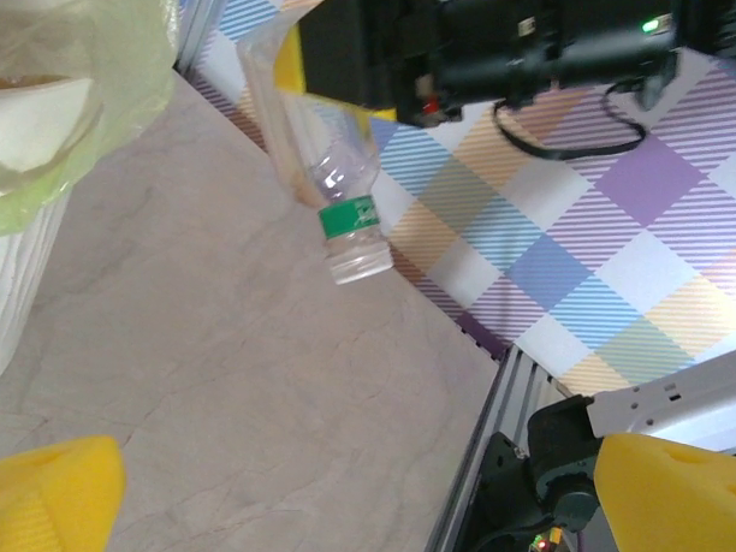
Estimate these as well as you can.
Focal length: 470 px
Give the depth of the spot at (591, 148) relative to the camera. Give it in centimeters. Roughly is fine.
62 centimeters.
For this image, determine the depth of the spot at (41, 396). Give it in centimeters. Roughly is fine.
I'd estimate 32 centimeters.
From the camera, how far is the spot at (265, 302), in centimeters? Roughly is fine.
51 centimeters or so.
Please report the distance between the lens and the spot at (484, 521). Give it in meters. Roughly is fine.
It's about 0.45 meters away.
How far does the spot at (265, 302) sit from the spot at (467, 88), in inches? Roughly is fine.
They're about 13 inches apart.
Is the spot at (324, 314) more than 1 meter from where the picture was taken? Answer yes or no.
no
